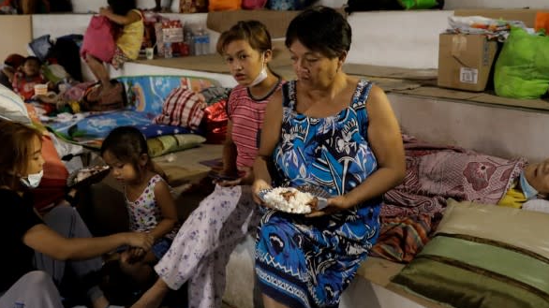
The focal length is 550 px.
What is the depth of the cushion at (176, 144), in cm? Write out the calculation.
Endpoints: (149, 150), (204, 137)
True size ≈ 36.4 cm
Size in pixels = √((204 - 149)² + (150 - 137)²) = 57 px
Distance = focal length · true size / size in pixels = 550 · 36.4 / 57 = 351.2 cm
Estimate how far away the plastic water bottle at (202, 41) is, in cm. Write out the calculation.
Endpoints: (201, 29), (201, 55)
True size ≈ 27.0 cm
Size in pixels = 55 - 29 = 26 px
Distance = focal length · true size / size in pixels = 550 · 27.0 / 26 = 571.2 cm
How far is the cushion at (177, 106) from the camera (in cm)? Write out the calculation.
Endpoints: (162, 104), (204, 115)
True size ≈ 29.6 cm
Size in pixels = √((204 - 162)² + (115 - 104)²) = 43 px
Distance = focal length · true size / size in pixels = 550 · 29.6 / 43 = 378.6 cm
